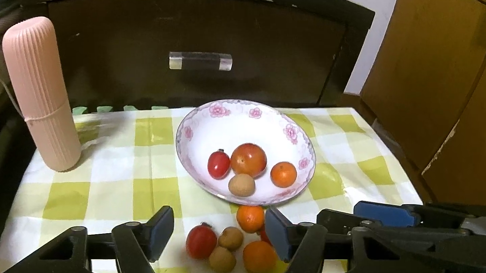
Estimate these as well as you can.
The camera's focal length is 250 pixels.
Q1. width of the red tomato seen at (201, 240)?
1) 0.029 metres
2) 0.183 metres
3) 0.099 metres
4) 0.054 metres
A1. 1

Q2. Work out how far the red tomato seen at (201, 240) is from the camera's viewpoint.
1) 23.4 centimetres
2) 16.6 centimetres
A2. 1

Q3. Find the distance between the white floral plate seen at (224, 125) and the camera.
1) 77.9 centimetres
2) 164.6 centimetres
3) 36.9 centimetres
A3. 3

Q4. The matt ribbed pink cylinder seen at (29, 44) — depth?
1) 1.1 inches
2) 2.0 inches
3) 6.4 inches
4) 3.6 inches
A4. 3

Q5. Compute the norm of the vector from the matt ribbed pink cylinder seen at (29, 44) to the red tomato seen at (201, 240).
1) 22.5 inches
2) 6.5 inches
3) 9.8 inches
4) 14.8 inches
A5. 3

